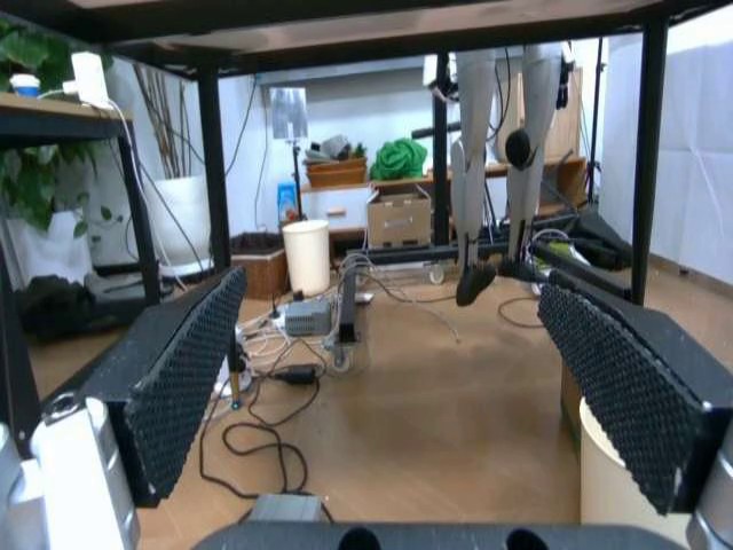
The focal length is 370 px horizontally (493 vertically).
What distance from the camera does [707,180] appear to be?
149.4 centimetres

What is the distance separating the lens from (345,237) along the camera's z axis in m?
2.333

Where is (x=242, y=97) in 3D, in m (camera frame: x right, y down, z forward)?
(-0.813, -0.898, 2.475)

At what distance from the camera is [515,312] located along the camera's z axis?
5.106 ft

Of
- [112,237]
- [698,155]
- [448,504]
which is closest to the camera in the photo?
[448,504]

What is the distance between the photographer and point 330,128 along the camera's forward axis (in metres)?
2.468

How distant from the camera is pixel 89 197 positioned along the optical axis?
2.514 m

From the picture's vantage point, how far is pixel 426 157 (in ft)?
7.863

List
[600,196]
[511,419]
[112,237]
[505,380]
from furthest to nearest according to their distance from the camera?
[112,237]
[600,196]
[505,380]
[511,419]

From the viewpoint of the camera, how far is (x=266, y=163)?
254.8cm

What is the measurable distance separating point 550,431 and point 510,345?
409 millimetres

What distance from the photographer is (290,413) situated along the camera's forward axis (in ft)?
3.544

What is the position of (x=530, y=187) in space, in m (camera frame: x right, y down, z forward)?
(0.545, -0.220, 1.208)

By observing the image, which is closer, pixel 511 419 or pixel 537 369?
pixel 511 419

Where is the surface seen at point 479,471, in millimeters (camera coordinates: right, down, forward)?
(262, 331, 841)

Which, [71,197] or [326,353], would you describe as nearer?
[326,353]

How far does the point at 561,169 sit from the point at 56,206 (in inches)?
126.85

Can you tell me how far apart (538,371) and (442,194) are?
0.876 m

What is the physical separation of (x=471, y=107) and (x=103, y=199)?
2.552 meters

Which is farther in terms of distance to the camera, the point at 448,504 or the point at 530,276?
the point at 530,276

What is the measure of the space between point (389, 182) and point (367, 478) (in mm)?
1614

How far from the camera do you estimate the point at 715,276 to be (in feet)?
4.894

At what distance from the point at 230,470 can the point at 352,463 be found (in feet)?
0.968
